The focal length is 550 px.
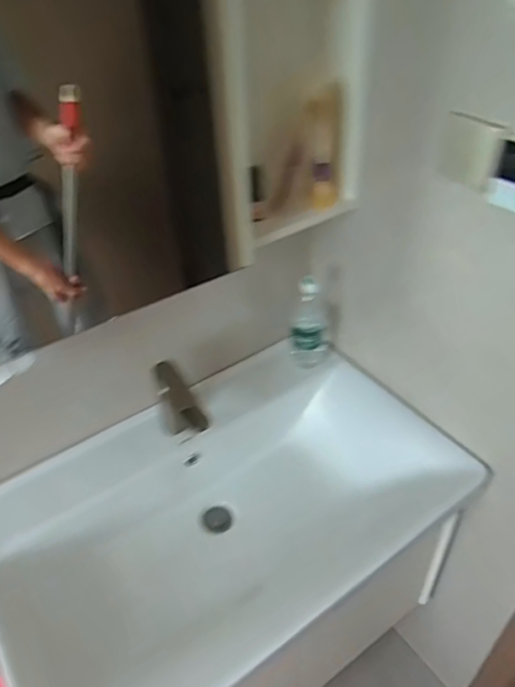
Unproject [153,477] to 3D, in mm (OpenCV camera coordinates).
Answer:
(-194, 251, 1020)

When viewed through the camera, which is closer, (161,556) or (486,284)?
(486,284)

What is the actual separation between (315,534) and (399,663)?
1.847ft

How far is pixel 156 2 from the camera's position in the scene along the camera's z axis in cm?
144.7

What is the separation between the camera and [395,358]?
1109 millimetres

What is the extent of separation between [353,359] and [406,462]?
0.791 feet

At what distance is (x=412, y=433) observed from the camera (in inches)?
41.95

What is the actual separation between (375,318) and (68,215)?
788 millimetres

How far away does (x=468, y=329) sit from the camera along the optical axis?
987 mm

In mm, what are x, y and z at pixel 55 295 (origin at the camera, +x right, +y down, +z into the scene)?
(-520, -124, 1403)

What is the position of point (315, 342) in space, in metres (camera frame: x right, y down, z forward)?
(0.118, -0.003, 1.097)

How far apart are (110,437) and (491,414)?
2.347ft

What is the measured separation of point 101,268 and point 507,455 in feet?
4.15

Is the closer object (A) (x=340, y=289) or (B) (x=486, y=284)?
(B) (x=486, y=284)

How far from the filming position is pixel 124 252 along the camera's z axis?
5.689 ft

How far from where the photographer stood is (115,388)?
1.04 m

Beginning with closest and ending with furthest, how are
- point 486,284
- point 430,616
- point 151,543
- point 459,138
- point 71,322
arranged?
point 459,138, point 486,284, point 151,543, point 430,616, point 71,322

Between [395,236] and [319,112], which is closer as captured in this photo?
[319,112]

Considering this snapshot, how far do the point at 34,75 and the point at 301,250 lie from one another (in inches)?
33.09

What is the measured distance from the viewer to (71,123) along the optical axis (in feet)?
3.86

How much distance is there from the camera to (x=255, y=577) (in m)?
1.06

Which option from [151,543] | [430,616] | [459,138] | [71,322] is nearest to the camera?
[459,138]

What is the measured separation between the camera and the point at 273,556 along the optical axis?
3.514 feet
